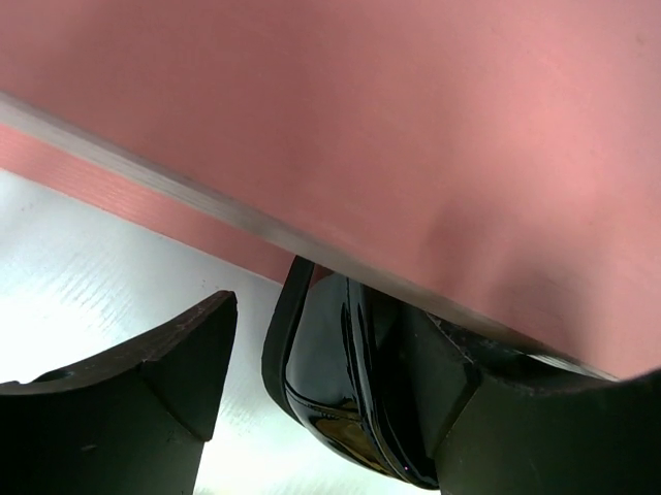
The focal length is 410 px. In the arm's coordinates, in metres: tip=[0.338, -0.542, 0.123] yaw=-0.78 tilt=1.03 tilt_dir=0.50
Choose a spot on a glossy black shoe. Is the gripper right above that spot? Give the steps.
Glossy black shoe: at (334, 373)
Going straight down, the gripper lands at: (317, 297)
Error right in the image ≈ 0.006 m
Error up in the image ≈ -0.028 m
Image right, in the arm's axes = (cos(yaw), sin(yaw)) = (cos(-0.78), sin(-0.78)) = (0.711, -0.703)
Image up, in the arm's axes = (-sin(yaw), cos(yaw)) = (0.703, 0.711)
Move = error right · image right + error up · image up = 0.006 · (0.711, -0.703) + (-0.028) · (0.703, 0.711) = (-0.015, -0.024) m
Target = tip + move = (0.338, -0.542) + (-0.015, -0.024) = (0.323, -0.566) m
Length of the move = √((-0.015)² + (-0.024)²) = 0.028 m
Lined up (within 0.02 m)? 0.028 ≥ 0.02, so no
